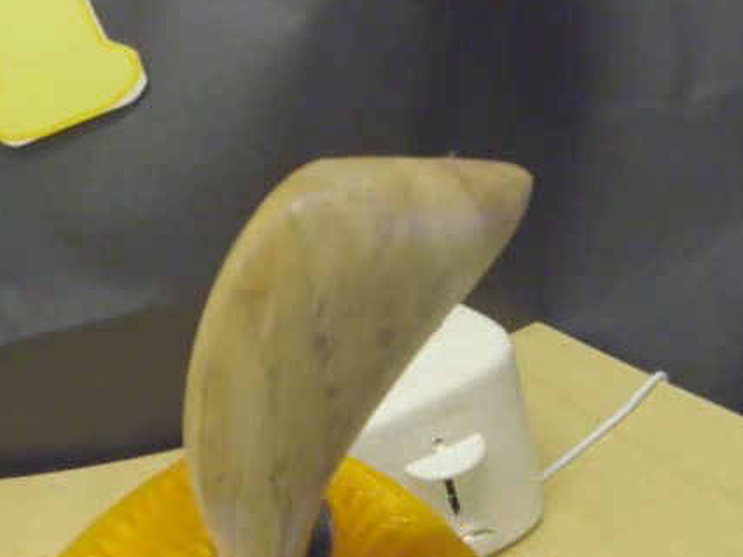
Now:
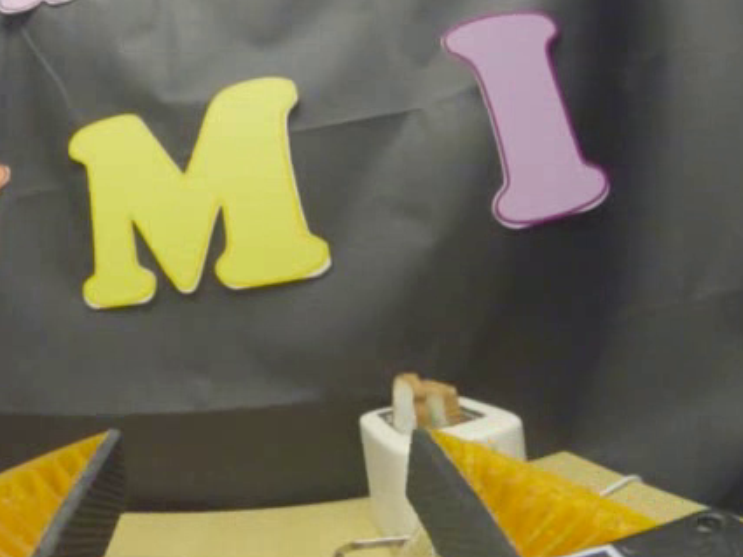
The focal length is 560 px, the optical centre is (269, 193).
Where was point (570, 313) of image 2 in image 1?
[538, 114]
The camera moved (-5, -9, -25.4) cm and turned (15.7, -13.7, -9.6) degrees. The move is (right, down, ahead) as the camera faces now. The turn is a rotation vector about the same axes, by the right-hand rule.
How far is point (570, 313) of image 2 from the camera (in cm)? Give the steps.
Match in image 1: (538, 114)
Lens distortion: too large to triangulate
Estimated depth ≈ 63.6 cm
